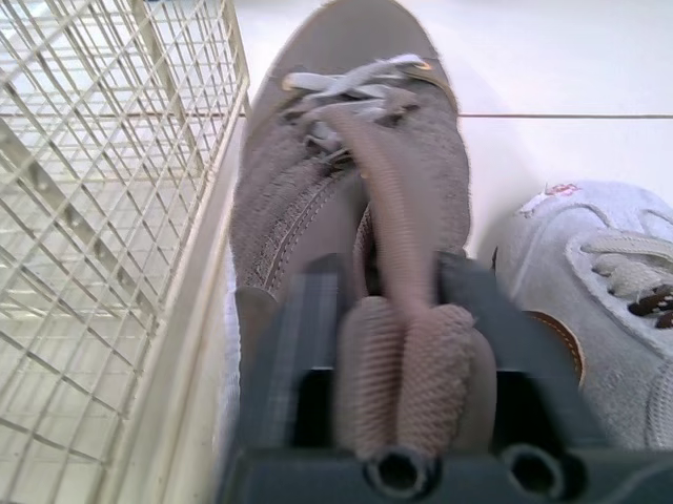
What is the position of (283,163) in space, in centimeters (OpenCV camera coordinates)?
(-1.7, -2.7, 12.9)

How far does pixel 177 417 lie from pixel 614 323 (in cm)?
14.4

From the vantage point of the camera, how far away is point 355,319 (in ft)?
0.218

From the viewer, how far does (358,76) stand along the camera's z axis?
152 mm

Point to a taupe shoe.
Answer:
[346, 169]

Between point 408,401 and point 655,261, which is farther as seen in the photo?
point 655,261

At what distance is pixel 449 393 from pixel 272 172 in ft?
0.295

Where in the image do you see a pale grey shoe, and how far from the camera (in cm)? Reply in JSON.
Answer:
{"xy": [590, 303], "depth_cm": 12.8}

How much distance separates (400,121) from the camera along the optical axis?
137mm

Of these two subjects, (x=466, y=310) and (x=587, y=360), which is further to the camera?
(x=587, y=360)

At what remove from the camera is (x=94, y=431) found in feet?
0.437

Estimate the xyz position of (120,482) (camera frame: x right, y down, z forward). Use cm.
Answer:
(-6.6, 7.1, 12.3)

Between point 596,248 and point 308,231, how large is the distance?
10.4 centimetres

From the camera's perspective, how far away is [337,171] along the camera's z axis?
11.5 cm

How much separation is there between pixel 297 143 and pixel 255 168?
0.052 feet

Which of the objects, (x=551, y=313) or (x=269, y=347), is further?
(x=551, y=313)

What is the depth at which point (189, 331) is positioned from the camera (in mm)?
156

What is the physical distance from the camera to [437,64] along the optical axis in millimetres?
167

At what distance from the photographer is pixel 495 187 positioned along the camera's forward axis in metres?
0.194
